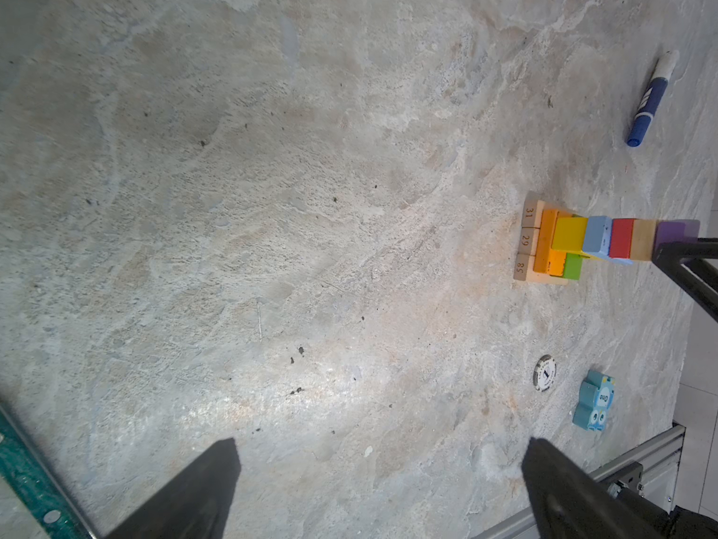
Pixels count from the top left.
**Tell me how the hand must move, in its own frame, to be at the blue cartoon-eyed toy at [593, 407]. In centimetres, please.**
Move the gripper 27.9 centimetres right, 23.8 centimetres down and 22.8 centimetres forward.

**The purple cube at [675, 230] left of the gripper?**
No

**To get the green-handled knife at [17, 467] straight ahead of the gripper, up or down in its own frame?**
In the end effector's frame, the vertical direction toward the green-handled knife at [17, 467] is down.

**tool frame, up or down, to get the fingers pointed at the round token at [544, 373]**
To aim directly at the round token at [544, 373], the end effector must shift, in its own frame, down.

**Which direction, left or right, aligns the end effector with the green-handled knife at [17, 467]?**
The answer is left.

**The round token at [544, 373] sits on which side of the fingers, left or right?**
Right, that's it.

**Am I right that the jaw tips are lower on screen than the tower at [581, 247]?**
Yes.

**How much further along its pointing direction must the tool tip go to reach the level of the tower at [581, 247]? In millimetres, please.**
190 millimetres.

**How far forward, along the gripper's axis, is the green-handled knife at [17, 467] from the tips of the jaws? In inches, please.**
Looks like 1.3 inches.

